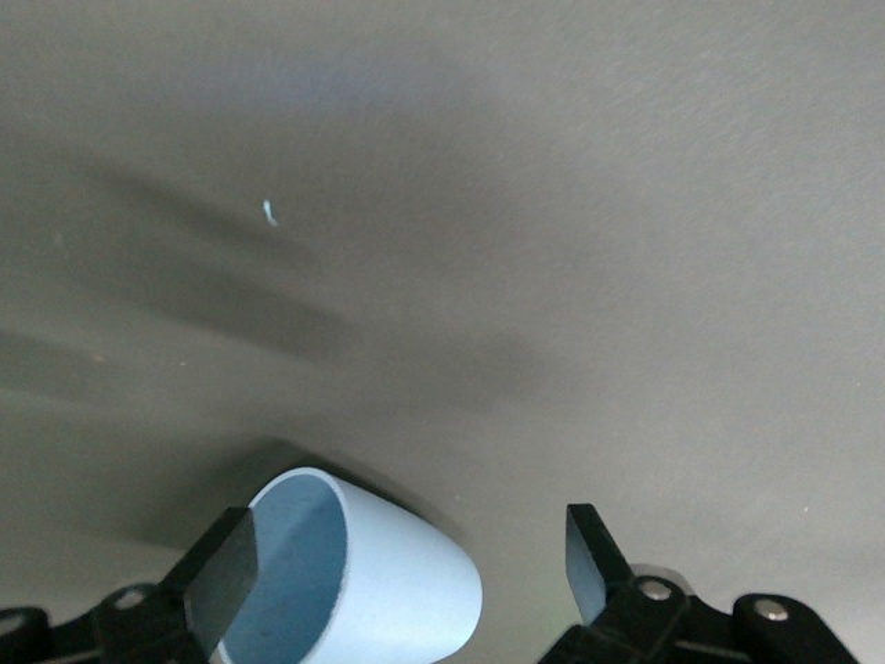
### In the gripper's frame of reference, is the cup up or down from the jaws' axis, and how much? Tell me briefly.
Target offset 0.9in down.

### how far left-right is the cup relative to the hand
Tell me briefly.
Roughly 0.7in to the left.

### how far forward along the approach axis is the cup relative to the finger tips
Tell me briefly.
Still 0.7in.

